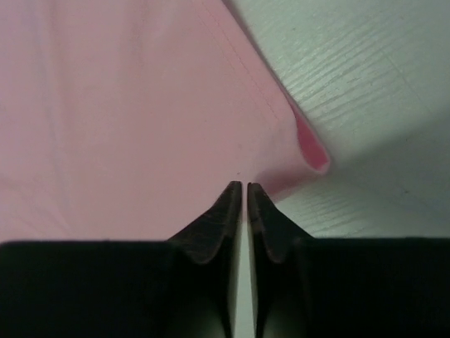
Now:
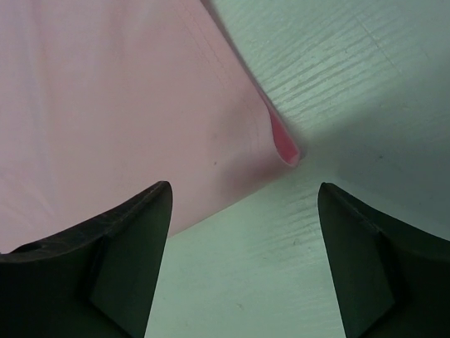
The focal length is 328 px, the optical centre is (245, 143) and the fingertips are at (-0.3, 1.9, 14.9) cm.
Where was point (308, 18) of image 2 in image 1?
[332, 49]
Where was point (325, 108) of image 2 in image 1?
[348, 139]
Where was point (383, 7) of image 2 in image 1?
[411, 42]
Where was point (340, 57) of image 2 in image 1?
[365, 90]
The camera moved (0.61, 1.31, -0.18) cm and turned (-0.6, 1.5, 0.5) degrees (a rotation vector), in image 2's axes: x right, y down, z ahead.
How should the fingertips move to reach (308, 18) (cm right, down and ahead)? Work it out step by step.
In image 1: (332, 49)
Lens distortion: small
Without the rotation = (332, 49) rotated by (0.6, -1.5, -0.5) degrees = (322, 45)
Parallax in y = 45 - 18 = 27 px
Pixels from centre = 45 - 143 = -98 px
Depth = (focal length × move down - pixels from centre × move ahead) / parallax = (328 × 1.31 - (-98) × (-0.18)) / 27 = (429.68 - 17.64) / 27 = 412.04 / 27 = 15.3 cm
Right of the camera = (x - centre x) × depth / focal length = (308 - 245) × 15.3 / 328 = 2.9 cm
Down from the camera = (y - centre y) × depth / focal length = (18 - 143) × 15.3 / 328 = -5.8 cm
From the fingertips = (right, down, depth) - fingertips = (2.9, -5.8, 15.3) - (-0.3, 1.9, 14.9) = (3.2, -7.7, 0.4) cm
If I closed now, would that point be between the fingertips? no
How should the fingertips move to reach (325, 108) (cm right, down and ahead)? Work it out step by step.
In image 1: (348, 139)
Lens distortion: small
Without the rotation = (348, 139) rotated by (0.6, -1.5, -0.5) degrees = (339, 135)
Parallax in y = 135 - 108 = 27 px
Pixels from centre = 135 - 143 = -8 px
Depth = (focal length × move down - pixels from centre × move ahead) / parallax = (328 × 1.31 - (-8) × (-0.18)) / 27 = (429.68 - 1.44) / 27 = 428.24 / 27 = 15.9 cm
Right of the camera = (x - centre x) × depth / focal length = (325 - 245) × 15.9 / 328 = 3.9 cm
Down from the camera = (y - centre y) × depth / focal length = (108 - 143) × 15.9 / 328 = -1.7 cm
From the fingertips = (right, down, depth) - fingertips = (3.9, -1.7, 15.9) - (-0.3, 1.9, 14.9) = (4.2, -3.6, 1.0) cm
If I closed now, would that point be between the fingertips? no
